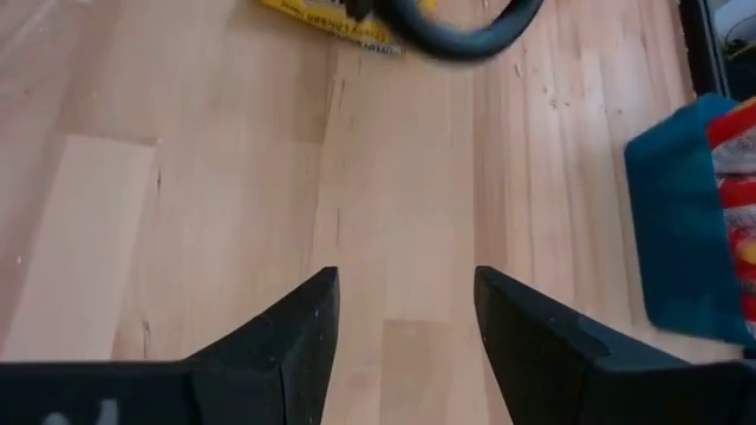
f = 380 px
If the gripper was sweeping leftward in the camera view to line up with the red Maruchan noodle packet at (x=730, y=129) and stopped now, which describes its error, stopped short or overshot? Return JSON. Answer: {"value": "overshot"}
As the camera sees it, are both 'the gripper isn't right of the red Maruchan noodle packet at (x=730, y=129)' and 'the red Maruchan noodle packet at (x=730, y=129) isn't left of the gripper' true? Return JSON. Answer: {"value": "yes"}
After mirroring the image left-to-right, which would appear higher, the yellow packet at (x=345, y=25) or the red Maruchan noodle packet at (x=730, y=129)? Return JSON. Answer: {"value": "the yellow packet"}
